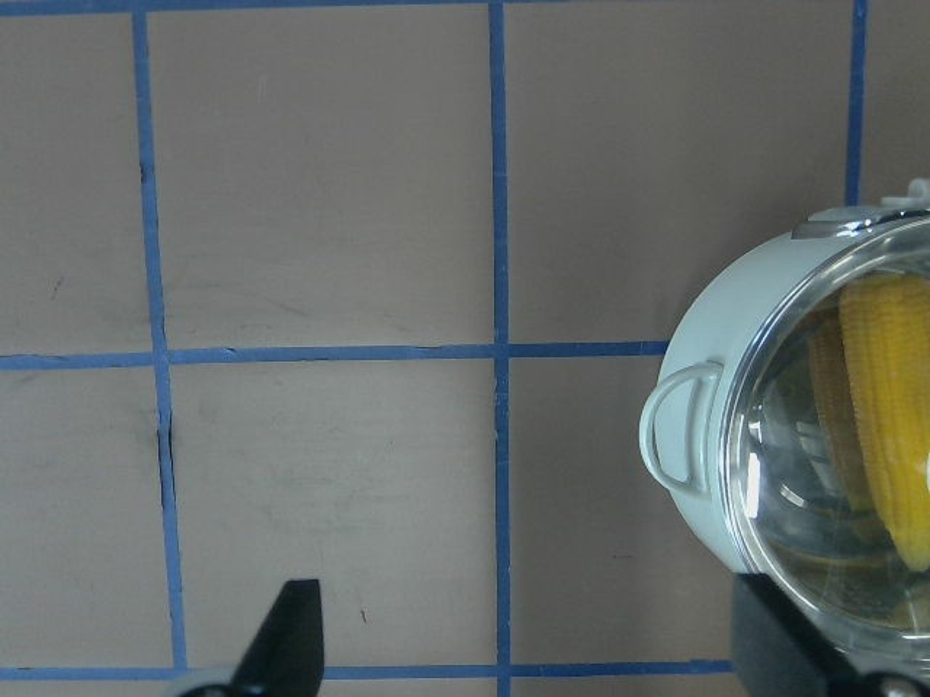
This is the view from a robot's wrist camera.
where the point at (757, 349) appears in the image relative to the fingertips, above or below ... Above
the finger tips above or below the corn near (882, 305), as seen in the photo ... Below
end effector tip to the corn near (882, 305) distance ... 31.9 cm
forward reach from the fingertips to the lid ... 27.1 cm
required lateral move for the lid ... Right
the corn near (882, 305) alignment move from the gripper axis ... Right by 22.0 cm; up by 6.0 cm
